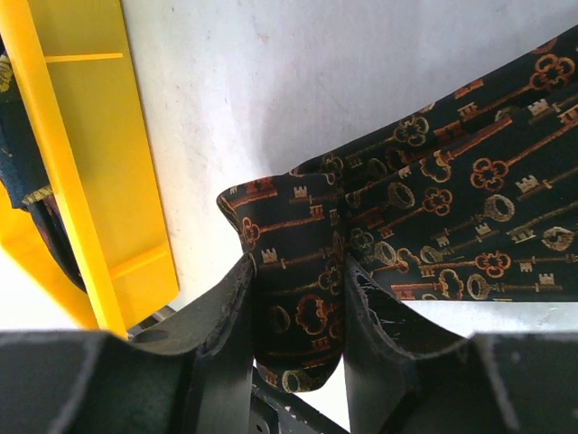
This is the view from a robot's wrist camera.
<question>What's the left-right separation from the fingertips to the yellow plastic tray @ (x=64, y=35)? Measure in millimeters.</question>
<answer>I'd say 116 mm to the left.</answer>
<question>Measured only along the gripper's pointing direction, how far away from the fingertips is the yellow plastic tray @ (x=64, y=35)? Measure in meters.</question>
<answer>0.108 m along the approach axis.</answer>
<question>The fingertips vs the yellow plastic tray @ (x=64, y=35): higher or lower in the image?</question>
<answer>The fingertips are lower in the image.</answer>
